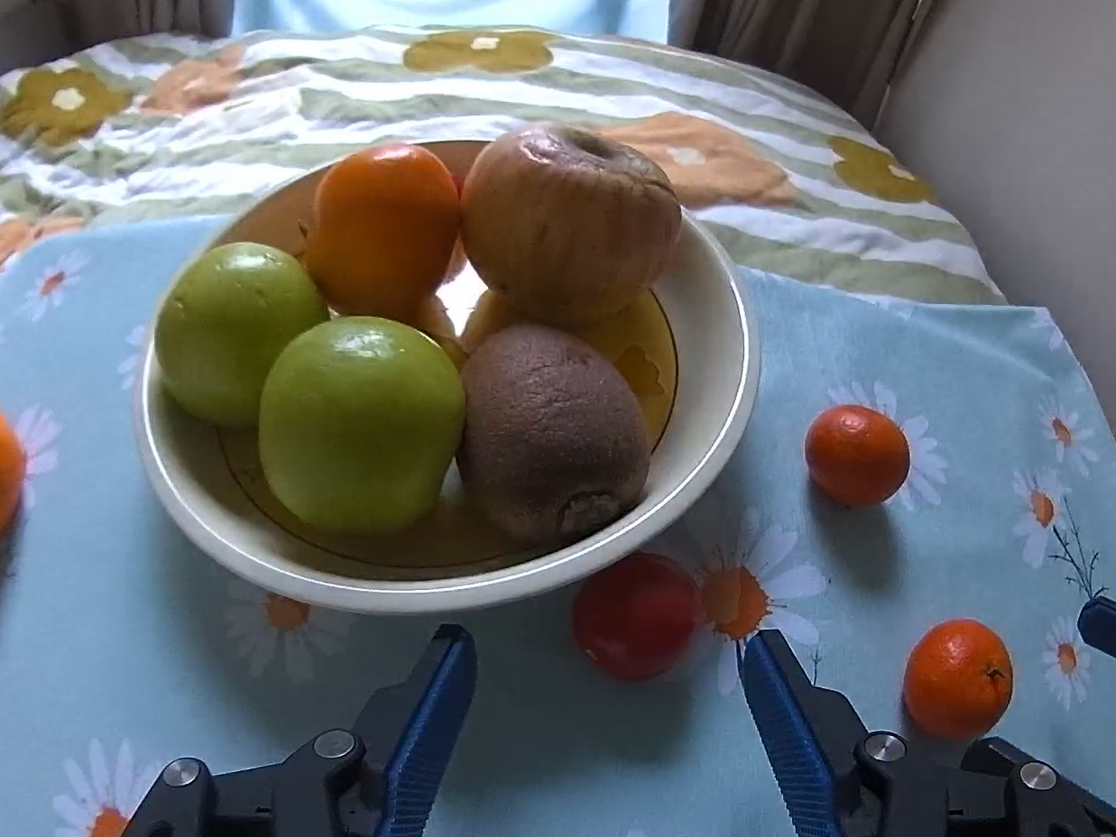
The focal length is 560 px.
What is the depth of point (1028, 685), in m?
0.16
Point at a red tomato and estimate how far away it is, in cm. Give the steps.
Position in the image: (639, 612)
Edge pixels: (583, 650), (695, 585)
Apparent size = √((695 − 583)² + (650 − 585)²) = 129 px
Actual size ≈ 3.1 cm
Depth = focal length × actual size / apparent size = 560 × 3.1 / 129 = 13.5 cm
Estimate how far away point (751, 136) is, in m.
0.69
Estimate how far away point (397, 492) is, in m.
0.12
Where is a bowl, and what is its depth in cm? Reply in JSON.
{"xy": [688, 360], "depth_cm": 18.1}
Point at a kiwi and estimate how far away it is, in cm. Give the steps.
Position in the image: (553, 458)
Edge pixels: (464, 434), (646, 434)
Apparent size = 646 − 464 = 182 px
Actual size ≈ 4.4 cm
Depth = focal length × actual size / apparent size = 560 × 4.4 / 182 = 13.5 cm
